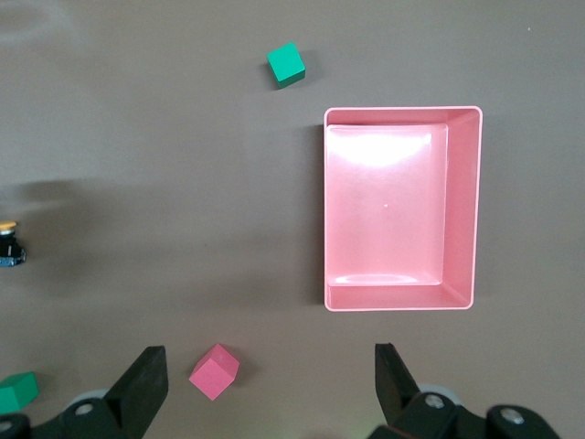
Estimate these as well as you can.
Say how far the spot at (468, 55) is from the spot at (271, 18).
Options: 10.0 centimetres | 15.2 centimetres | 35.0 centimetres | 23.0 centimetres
35.0 centimetres
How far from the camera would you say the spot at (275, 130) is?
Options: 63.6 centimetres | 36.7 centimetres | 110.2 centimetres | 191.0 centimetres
63.6 centimetres
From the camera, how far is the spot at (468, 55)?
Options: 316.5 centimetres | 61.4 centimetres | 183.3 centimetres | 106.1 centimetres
61.4 centimetres
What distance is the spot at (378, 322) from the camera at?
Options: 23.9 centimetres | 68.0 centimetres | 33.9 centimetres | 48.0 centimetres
68.0 centimetres
